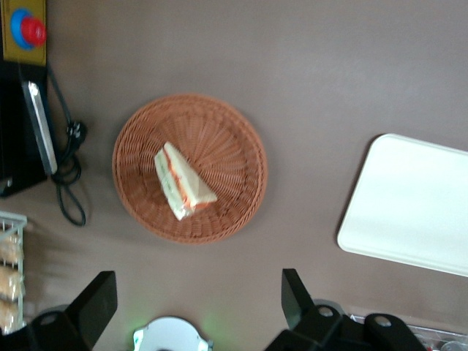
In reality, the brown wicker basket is 28.8 centimeters wide.
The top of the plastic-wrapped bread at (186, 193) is 12.6 centimeters above the table.
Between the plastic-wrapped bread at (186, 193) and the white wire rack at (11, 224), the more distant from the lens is the white wire rack.
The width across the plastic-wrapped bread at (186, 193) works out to 7.1 centimeters.
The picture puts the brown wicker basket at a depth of 55.2 centimeters.
